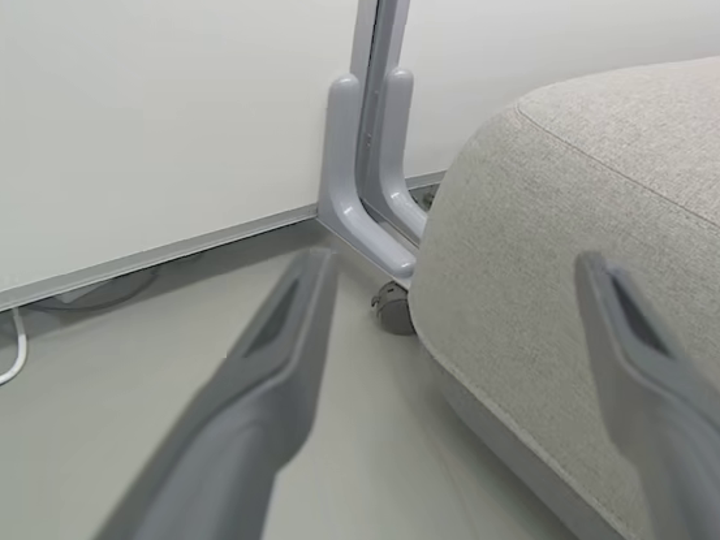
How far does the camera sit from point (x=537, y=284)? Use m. I'd estimate 0.423 meters.
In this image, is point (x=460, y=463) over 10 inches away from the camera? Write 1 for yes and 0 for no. 1
